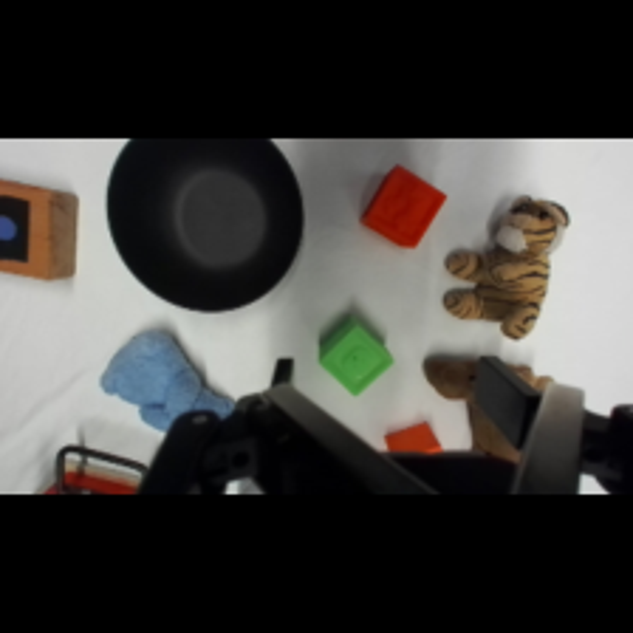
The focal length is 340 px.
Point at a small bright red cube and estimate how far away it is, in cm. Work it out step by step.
Position in the image: (402, 207)
Endpoints: (385, 235), (420, 180)
Apparent size = √((420 − 385)² + (235 − 180)²) = 65 px
Real size ≈ 5.7 cm
Distance from the camera = focal length × real size ÷ apparent size = 340 × 5.7 ÷ 65 = 29.8 cm
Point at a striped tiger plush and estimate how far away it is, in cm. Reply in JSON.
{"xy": [501, 272], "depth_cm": 32.0}
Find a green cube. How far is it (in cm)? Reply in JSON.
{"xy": [354, 354], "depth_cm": 34.9}
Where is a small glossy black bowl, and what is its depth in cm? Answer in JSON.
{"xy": [207, 221], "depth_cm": 36.1}
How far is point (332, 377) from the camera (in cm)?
40.3
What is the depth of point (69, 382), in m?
0.399
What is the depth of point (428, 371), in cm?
38.4
